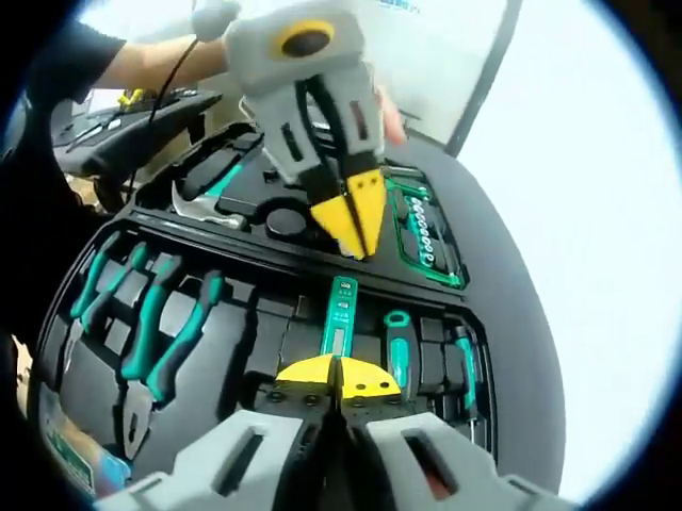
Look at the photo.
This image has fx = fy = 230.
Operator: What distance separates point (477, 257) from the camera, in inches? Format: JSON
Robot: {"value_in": 10.9}
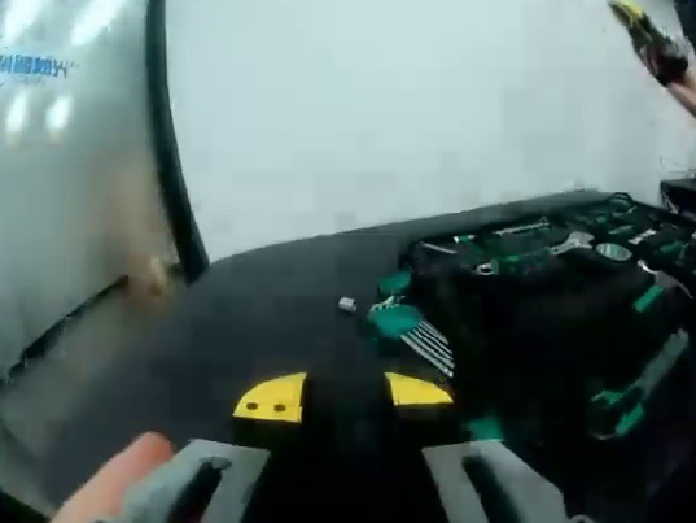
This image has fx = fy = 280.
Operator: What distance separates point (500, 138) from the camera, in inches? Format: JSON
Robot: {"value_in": 23.1}
